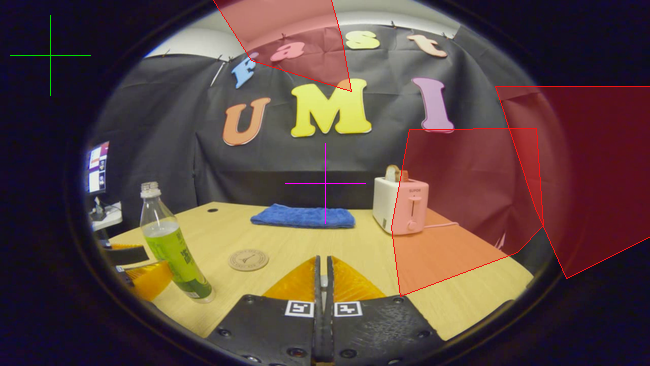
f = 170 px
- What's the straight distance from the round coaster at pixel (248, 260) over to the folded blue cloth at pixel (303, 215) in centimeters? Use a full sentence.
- From the round coaster at pixel (248, 260) to the folded blue cloth at pixel (303, 215) it is 29.0 cm.
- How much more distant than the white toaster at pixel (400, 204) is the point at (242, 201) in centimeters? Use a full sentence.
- Relative to the camera, the point at (242, 201) is deeper than the white toaster at pixel (400, 204) by 37.4 cm.
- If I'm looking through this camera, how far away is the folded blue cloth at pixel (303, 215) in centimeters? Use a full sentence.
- The camera depth at the folded blue cloth at pixel (303, 215) is 55.9 cm.
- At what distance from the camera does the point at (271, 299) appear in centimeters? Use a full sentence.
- In camera coordinates, the point at (271, 299) has a depth of 6.7 cm.
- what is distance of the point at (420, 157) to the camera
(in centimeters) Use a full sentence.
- Along the camera's viewing axis, the point at (420, 157) is 56.8 cm out.
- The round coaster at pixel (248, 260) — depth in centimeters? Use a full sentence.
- From the viewpoint of this photo, the round coaster at pixel (248, 260) is 29.1 cm away.
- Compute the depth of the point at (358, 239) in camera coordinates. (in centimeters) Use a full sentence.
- The camera's distance to the point at (358, 239) comes out to 41.8 cm.
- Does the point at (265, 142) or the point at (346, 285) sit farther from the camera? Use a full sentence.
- Ranking the point at (265, 142) and the point at (346, 285) by depth, the farther comes out as the point at (265, 142).
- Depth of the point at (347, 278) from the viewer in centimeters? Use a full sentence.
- The camera sees the point at (347, 278) at a depth of 10.2 cm.
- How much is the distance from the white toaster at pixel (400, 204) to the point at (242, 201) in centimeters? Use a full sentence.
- distance from the white toaster at pixel (400, 204) to the point at (242, 201) is roughly 74.8 cm
